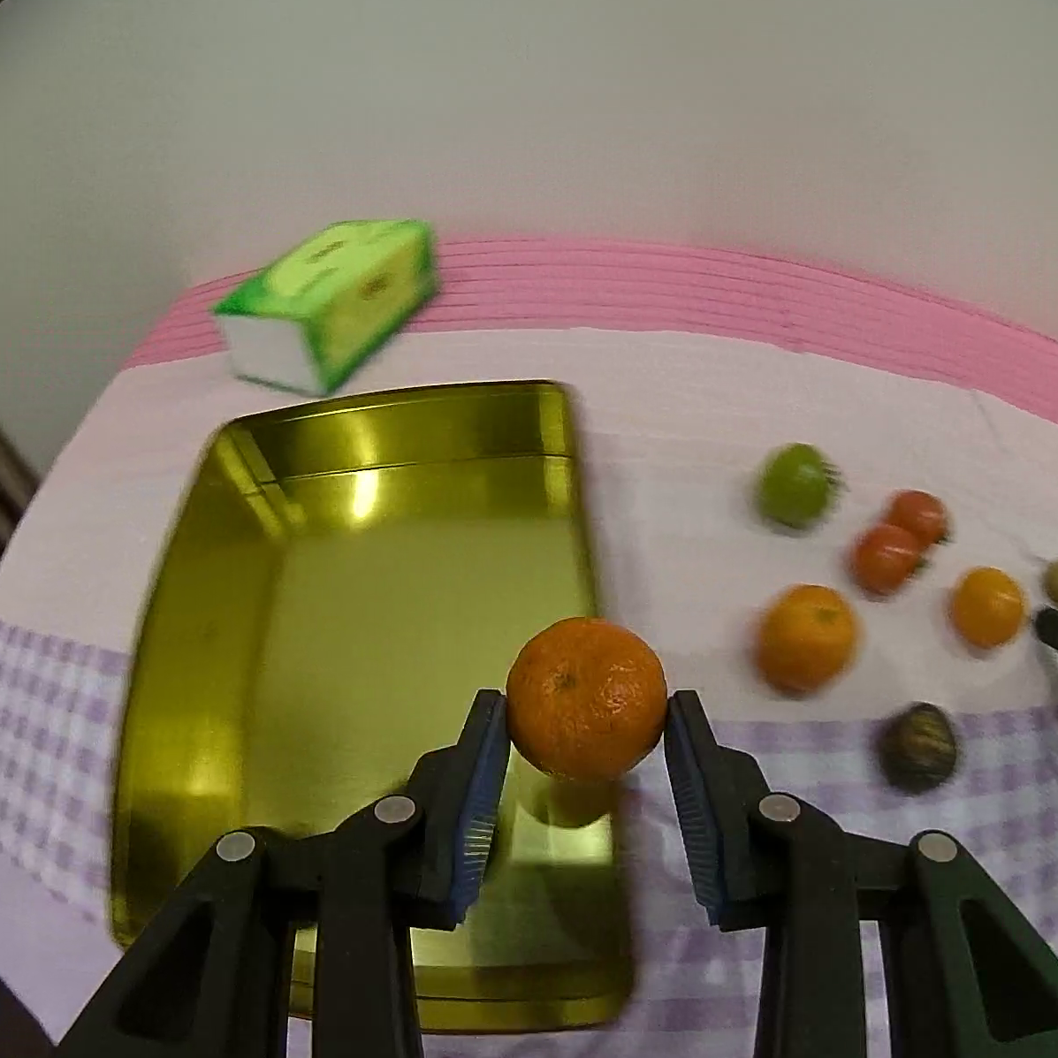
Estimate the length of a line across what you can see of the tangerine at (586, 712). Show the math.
Physical size ≈ 3.8 cm
Edges: (586, 617), (586, 782)
Apparent size = 782 - 617 = 165 px
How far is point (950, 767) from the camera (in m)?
0.167
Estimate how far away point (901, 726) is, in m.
0.182
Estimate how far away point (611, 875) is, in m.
0.167
